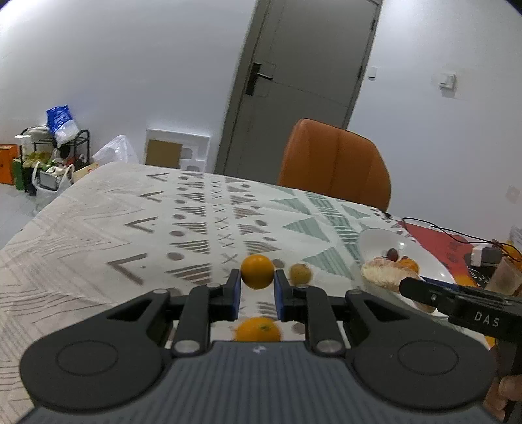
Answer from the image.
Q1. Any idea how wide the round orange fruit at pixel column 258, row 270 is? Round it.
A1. 2 cm

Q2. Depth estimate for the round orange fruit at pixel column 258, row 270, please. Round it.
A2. 14 cm

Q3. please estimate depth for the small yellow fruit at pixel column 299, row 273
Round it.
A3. 26 cm

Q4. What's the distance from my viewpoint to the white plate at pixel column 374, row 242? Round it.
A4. 36 cm

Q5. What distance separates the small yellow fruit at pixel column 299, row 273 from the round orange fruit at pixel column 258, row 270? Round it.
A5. 14 cm

